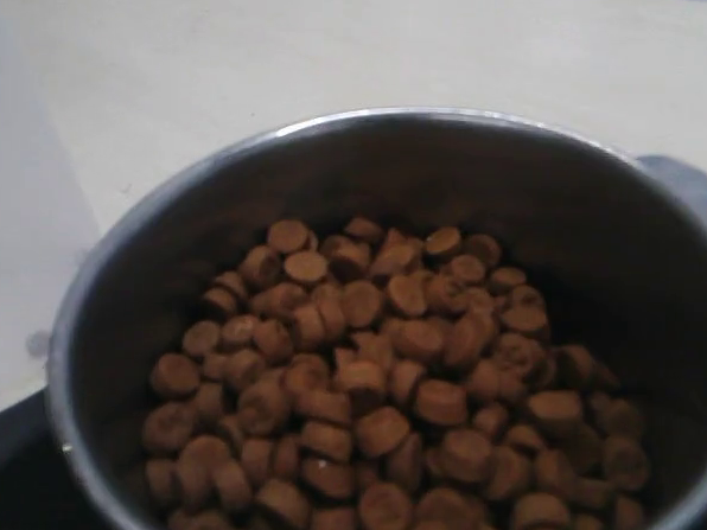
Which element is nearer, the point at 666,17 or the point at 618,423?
the point at 618,423

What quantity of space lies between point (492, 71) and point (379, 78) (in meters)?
0.066

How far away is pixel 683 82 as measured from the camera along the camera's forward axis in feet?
1.021

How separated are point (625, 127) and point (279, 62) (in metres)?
0.205

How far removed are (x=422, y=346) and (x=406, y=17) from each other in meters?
0.361

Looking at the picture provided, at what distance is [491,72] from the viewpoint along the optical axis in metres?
0.333

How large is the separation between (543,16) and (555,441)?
0.372 metres

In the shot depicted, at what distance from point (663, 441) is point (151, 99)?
30.6cm

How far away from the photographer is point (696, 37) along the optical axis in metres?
0.357

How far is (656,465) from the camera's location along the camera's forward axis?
0.099m

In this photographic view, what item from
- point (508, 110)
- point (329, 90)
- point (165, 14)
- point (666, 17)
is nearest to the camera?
point (508, 110)

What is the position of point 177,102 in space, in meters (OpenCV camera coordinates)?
(-0.097, -0.089, 0.321)

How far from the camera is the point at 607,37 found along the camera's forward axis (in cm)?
36.4

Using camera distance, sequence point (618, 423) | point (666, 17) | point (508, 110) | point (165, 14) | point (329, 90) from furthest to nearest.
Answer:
point (165, 14)
point (666, 17)
point (329, 90)
point (508, 110)
point (618, 423)

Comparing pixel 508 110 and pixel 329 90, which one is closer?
pixel 508 110

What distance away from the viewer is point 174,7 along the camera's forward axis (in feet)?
1.463

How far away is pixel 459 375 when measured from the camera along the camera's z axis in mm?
109

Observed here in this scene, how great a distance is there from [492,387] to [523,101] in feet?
0.770

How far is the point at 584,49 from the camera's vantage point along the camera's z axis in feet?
1.154

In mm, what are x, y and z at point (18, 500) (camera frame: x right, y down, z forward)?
(-41, 29, 75)

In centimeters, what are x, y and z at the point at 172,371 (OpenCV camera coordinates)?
(-3.3, 1.9, 10.8)

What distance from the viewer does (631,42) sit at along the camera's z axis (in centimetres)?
35.6

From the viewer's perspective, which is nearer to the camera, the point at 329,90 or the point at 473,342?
the point at 473,342
